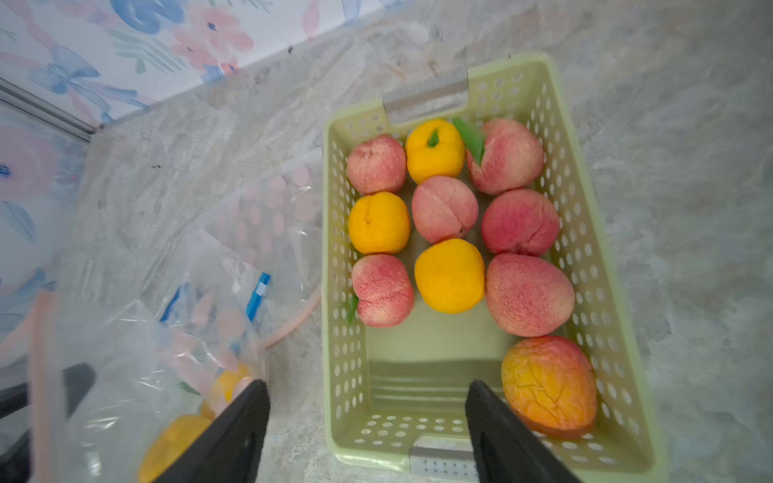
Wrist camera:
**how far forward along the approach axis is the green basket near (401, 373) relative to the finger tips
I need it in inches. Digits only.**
5.4

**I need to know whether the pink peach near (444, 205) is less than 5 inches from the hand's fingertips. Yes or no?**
No.

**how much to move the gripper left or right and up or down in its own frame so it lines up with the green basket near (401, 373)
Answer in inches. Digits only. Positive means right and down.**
1.3, 6.2

